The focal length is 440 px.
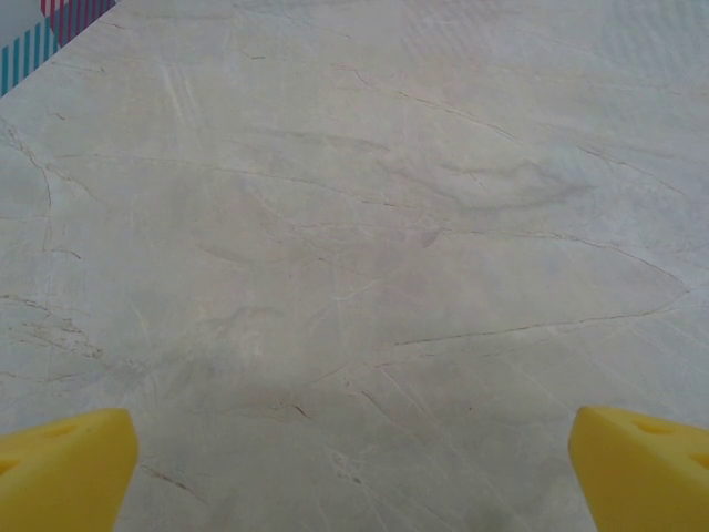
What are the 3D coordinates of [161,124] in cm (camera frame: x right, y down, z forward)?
(-10.1, -7.7, 23.4)

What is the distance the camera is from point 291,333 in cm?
15.8

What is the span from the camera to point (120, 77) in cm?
26.3

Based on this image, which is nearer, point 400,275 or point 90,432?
point 90,432

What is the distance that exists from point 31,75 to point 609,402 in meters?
0.345

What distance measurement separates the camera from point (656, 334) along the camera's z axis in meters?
0.157

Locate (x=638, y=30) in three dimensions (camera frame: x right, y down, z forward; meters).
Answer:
(0.199, -0.162, 0.295)

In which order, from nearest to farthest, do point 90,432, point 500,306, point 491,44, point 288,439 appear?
point 90,432 → point 288,439 → point 500,306 → point 491,44

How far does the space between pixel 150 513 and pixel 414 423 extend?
8.2 cm

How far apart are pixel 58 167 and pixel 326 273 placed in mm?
150

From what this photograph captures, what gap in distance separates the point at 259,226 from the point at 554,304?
12.4cm

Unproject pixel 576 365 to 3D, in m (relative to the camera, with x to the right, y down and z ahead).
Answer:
(0.080, 0.034, 0.151)

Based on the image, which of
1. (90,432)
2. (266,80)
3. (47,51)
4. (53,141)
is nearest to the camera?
(90,432)

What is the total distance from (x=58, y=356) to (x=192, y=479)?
6.9cm

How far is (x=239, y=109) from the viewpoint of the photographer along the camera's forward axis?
9.49 inches

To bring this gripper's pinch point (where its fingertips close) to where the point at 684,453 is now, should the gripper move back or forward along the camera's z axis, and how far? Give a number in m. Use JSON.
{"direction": "back", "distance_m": 0.024}

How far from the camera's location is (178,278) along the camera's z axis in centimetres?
17.3

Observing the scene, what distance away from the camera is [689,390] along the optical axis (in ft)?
0.475

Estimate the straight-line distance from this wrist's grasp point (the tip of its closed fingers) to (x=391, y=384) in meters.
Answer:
0.056

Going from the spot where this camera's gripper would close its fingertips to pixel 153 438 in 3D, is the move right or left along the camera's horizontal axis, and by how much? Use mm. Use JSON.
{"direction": "left", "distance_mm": 62}

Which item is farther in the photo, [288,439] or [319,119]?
[319,119]

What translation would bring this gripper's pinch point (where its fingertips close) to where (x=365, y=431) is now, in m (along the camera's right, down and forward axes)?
(0.005, 0.017, 0.045)

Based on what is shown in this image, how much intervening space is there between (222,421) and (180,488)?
0.071 feet

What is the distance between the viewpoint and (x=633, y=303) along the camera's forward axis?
6.51 inches

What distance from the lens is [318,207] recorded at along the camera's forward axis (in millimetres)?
196

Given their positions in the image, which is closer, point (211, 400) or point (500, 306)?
point (211, 400)

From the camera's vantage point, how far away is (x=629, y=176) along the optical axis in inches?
8.17
